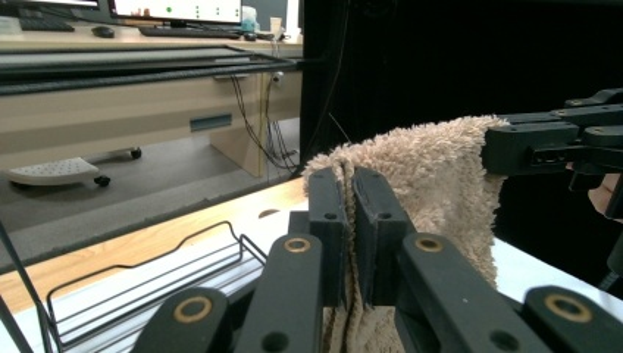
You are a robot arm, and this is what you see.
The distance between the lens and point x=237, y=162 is two hundred centimetres.
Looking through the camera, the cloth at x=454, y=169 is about fifteen centimetres away.
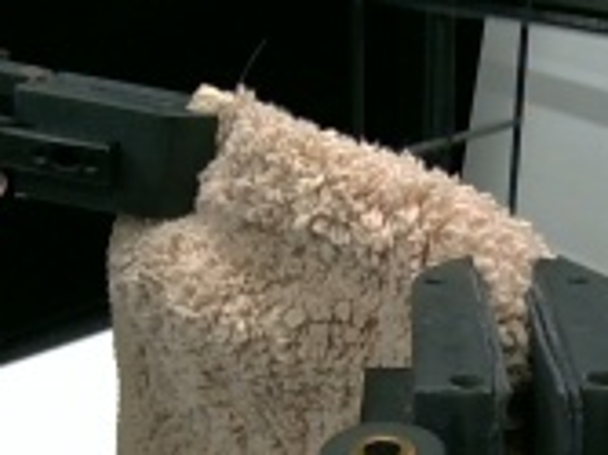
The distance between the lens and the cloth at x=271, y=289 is sixteen centimetres.
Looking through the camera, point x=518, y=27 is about one hundred seventy-two centimetres away.
